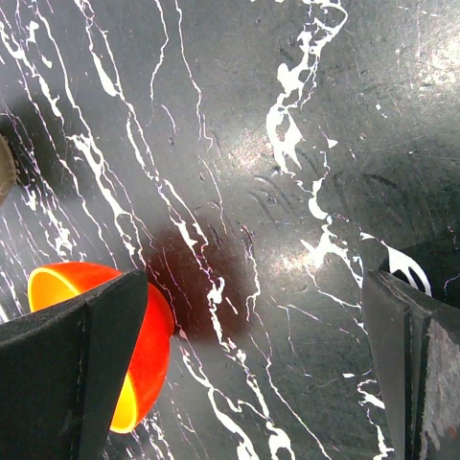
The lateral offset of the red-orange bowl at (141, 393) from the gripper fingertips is 2.5 in to the left.
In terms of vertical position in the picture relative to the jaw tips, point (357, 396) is further down.
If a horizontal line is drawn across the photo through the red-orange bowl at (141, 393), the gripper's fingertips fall above it.
